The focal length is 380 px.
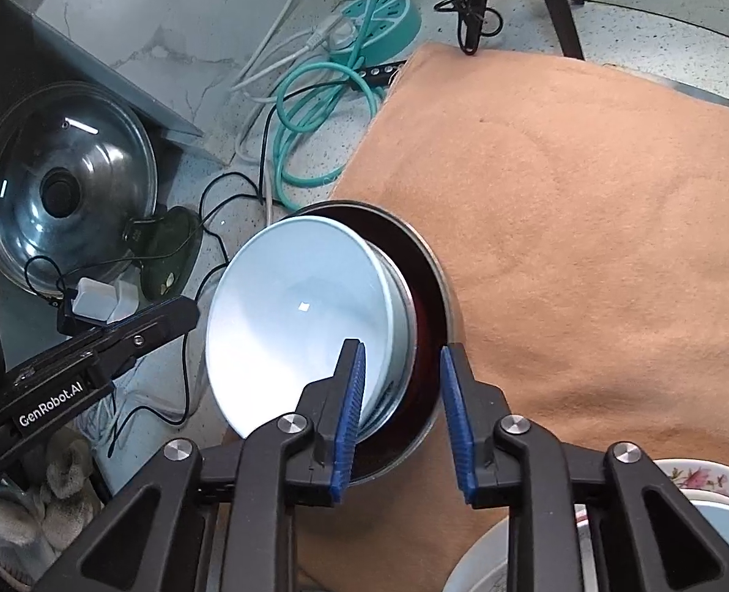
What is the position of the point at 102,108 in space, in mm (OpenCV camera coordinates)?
(-395, -257, 403)

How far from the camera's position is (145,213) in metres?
0.48

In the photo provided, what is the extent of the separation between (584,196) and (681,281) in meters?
0.08

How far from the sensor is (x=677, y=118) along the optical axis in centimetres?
16.1

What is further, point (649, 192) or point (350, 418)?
point (649, 192)

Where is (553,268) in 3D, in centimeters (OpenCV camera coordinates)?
(10.6, -1.4, 19.2)

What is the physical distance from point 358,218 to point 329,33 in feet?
0.87

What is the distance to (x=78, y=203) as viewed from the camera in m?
0.39

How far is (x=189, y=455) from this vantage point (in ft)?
0.23

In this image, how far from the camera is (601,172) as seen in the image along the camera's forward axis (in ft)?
0.61

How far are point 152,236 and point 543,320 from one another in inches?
19.50

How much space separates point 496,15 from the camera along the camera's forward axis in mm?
231

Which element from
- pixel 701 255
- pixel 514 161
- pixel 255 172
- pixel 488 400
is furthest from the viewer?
pixel 255 172

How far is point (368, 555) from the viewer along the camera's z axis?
0.697 ft

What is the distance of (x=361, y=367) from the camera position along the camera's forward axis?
11.7 cm

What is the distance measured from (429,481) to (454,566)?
0.06 meters

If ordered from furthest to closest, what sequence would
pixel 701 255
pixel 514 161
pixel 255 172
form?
pixel 255 172, pixel 514 161, pixel 701 255

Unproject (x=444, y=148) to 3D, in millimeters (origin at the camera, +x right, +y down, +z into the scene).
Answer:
(55, -102, 243)

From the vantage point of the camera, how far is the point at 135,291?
428 millimetres

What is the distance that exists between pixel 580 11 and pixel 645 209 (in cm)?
24.0

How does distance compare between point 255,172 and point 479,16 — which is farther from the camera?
point 255,172

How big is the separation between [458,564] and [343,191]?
0.839 feet

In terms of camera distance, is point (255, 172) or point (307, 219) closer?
point (307, 219)
